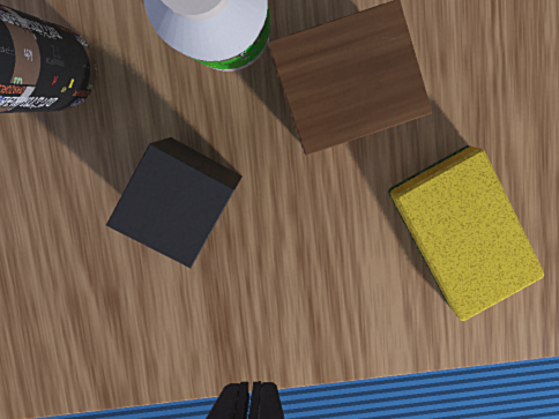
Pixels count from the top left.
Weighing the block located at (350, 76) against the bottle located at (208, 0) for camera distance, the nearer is the bottle.
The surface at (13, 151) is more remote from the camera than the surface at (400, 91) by 8.9cm.
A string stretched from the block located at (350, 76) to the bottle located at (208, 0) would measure 8.1cm.
